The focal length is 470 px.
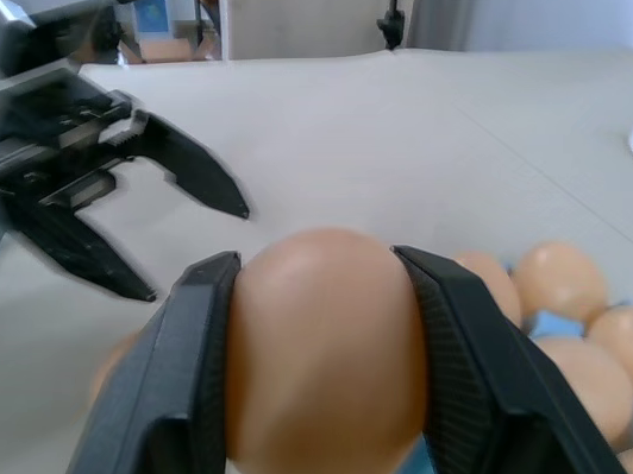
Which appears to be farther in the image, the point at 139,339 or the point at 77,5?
the point at 77,5

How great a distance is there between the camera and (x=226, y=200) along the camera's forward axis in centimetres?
21.8

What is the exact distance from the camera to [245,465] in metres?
0.074

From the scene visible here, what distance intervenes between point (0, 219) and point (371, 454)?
162mm

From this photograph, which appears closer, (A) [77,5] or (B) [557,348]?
(A) [77,5]

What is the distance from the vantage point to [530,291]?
0.224m

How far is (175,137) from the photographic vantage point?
214 millimetres

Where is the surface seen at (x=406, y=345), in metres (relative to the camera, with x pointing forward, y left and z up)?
(0.078, -0.015, -0.018)

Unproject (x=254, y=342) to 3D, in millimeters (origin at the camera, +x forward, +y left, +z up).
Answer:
(76, 10, -17)

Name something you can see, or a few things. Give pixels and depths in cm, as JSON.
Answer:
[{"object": "tan egg", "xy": [321, 360], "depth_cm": 7.2}]

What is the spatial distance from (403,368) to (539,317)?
0.494ft

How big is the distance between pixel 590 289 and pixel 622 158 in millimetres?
290

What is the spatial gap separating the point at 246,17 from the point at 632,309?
0.975 meters

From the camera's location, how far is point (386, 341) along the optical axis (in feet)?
0.249

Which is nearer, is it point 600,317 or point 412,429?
point 412,429

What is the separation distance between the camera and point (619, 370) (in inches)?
6.82

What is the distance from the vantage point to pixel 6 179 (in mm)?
163

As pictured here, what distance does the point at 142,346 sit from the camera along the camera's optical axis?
64 mm
